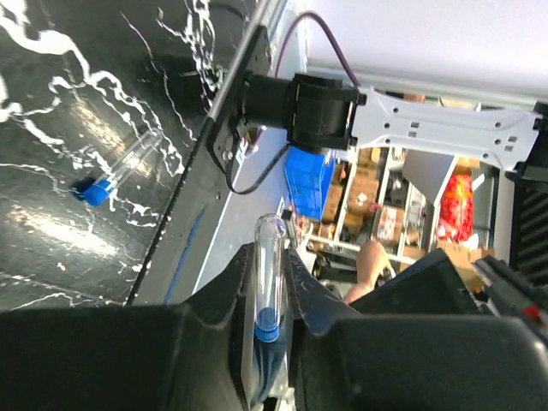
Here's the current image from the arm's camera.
Distance (point [335, 91], point [158, 81]) (centimetres) = 18.7
d_depth(point [408, 257], point [335, 91]) (centimetres) = 334.3
estimated depth of point [75, 95] (centimetres) = 20.1
